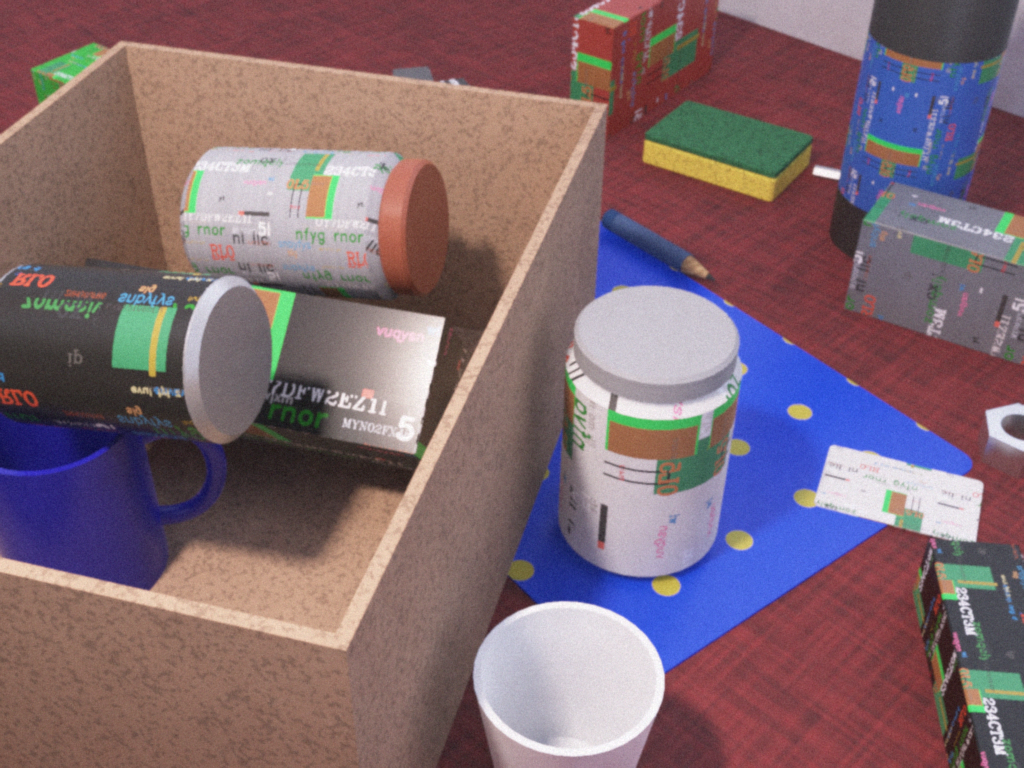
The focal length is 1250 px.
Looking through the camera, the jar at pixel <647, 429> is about 57.7 cm away.
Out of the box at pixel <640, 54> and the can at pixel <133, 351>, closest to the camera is the can.
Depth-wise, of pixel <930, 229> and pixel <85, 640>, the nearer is pixel <85, 640>.
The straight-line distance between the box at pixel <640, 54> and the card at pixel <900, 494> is 47.4 cm.
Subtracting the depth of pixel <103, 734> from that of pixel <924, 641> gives 15.1 cm.
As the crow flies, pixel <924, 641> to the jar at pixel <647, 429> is 17.9 cm.
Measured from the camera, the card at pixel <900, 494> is 69.5 cm away.
